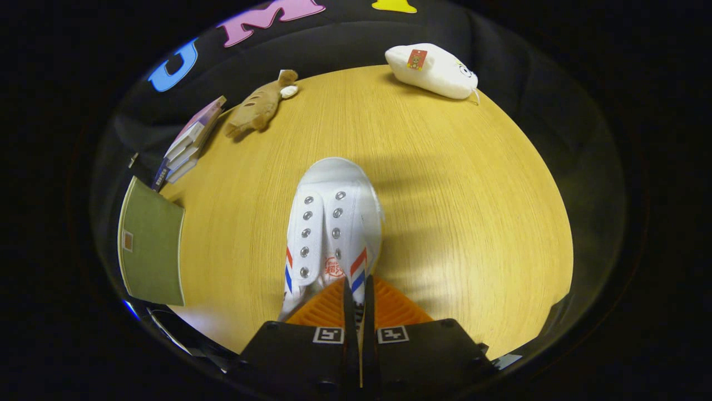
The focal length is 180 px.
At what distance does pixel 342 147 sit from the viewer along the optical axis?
0.810ft

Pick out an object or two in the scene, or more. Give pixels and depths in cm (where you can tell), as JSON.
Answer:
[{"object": "white canvas shoe", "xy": [332, 223], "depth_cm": 14.8}, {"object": "brown plush toy", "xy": [260, 106], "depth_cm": 28.4}, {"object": "tag", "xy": [417, 60]}, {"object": "green flat panel", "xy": [151, 245]}, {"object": "wooden table", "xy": [445, 184], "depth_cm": 19.4}]

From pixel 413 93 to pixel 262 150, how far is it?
32.4 cm

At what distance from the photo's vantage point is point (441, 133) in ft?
0.759

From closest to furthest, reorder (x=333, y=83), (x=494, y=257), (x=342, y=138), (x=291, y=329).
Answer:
1. (x=291, y=329)
2. (x=494, y=257)
3. (x=342, y=138)
4. (x=333, y=83)

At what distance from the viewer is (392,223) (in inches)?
7.25

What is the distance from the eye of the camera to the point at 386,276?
16.0cm

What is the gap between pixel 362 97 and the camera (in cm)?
30.9

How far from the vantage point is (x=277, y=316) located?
15.8 cm

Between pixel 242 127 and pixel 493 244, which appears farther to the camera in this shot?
pixel 242 127

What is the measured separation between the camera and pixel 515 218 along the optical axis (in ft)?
0.518

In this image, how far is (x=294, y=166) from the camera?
0.810 ft

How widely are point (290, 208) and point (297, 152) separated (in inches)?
4.29

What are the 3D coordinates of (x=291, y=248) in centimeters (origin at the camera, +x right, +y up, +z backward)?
(-5.8, -3.9, -14.2)

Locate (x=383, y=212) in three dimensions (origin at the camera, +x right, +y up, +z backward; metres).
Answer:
(0.024, -0.006, -0.191)

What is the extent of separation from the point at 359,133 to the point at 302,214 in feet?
0.574

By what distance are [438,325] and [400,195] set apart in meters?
0.155
